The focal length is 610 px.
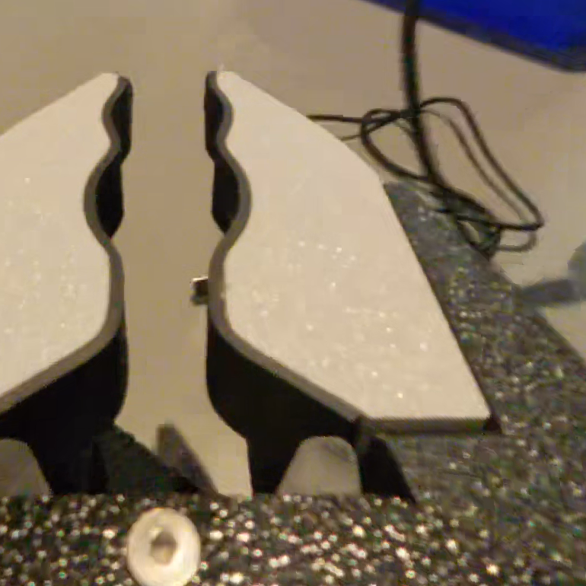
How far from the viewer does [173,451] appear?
195 mm

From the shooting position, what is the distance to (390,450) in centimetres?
7.1

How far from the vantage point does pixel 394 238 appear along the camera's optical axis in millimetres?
92

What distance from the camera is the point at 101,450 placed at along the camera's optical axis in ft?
0.625

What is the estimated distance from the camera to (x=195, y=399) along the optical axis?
0.677ft

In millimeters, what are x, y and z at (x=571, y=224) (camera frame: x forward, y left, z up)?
(286, -112, 34)

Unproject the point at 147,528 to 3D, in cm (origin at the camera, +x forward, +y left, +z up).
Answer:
(5.7, 1.3, -1.9)

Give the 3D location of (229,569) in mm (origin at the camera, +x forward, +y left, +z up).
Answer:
(56, 6, -21)

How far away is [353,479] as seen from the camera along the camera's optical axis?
67mm

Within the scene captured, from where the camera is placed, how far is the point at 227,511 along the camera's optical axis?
0.060 meters

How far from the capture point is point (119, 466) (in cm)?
18.8

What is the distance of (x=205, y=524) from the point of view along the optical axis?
5.8cm
